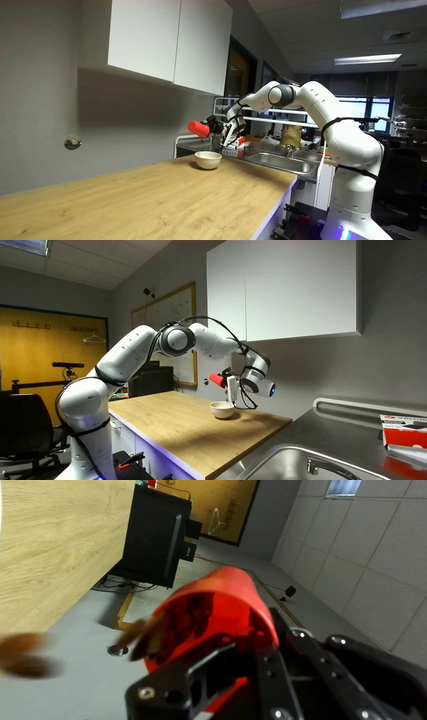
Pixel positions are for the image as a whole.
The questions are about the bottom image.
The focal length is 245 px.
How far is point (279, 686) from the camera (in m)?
0.08
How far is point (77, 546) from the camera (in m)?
0.44
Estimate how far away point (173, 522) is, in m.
0.91
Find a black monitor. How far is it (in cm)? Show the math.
Pixel: (153, 536)
Edges: (141, 582), (169, 494)
Span in pixels = √((169 - 141)² + (582 - 494)²) = 92 px
Real span ≈ 34.2 cm
Distance = focal length · real span / span in pixels = 245 · 34.2 / 92 = 91.1 cm
